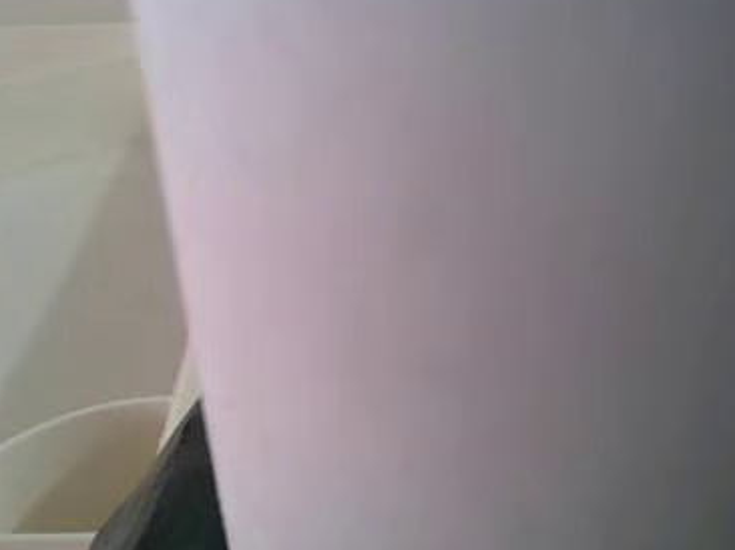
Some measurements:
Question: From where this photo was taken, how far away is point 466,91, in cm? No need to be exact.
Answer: Maybe 5 centimetres.

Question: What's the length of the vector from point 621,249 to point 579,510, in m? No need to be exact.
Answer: Around 0.02 metres.

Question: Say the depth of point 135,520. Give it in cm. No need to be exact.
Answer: Around 7 centimetres.

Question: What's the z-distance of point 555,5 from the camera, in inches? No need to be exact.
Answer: Depth: 2 inches.

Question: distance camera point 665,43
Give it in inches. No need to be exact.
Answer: About 2 inches.

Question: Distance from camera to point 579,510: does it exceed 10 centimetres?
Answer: no

